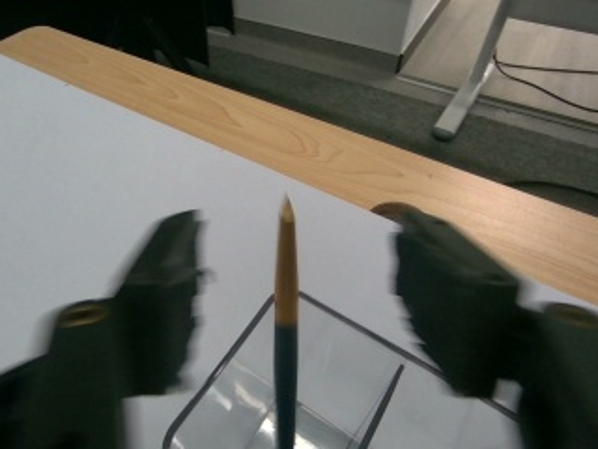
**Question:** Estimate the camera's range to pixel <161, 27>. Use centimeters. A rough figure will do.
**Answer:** 131

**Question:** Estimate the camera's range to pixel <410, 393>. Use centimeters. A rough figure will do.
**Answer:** 21

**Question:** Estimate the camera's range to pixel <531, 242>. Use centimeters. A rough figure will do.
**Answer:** 30

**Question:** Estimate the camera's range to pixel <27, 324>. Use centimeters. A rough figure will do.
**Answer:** 22

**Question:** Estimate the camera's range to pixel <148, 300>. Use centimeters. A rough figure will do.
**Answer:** 7

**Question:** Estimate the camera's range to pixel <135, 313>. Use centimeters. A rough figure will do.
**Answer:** 7

